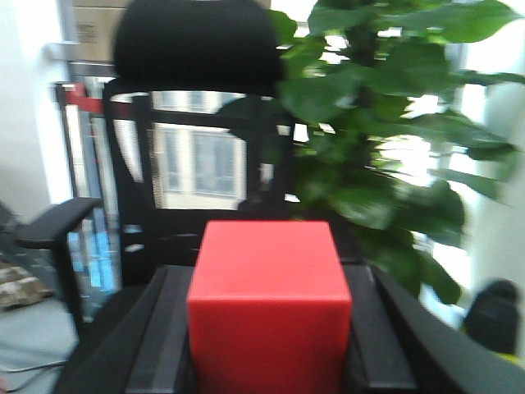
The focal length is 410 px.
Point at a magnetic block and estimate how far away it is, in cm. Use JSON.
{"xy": [270, 308], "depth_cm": 7.8}
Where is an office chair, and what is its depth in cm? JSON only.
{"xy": [198, 49], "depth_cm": 91.8}
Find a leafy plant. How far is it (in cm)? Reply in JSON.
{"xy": [385, 123], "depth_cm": 91.4}
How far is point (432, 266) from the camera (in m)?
1.20
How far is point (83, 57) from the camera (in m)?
1.33
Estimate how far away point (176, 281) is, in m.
0.10
